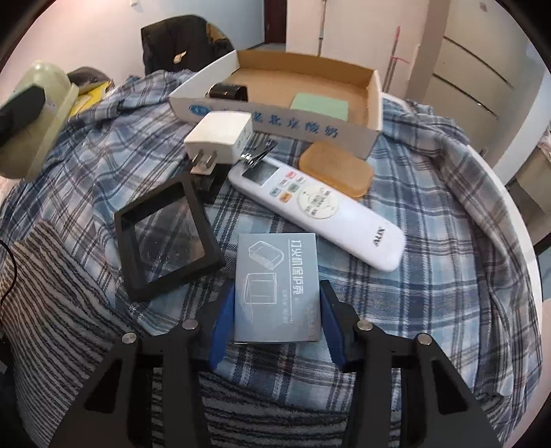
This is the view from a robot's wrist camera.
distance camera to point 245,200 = 168 mm.
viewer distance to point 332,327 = 82 mm.
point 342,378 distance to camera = 101 mm.
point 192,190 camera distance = 130 mm.
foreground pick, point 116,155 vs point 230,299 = Point 230,299.
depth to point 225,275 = 137 mm.
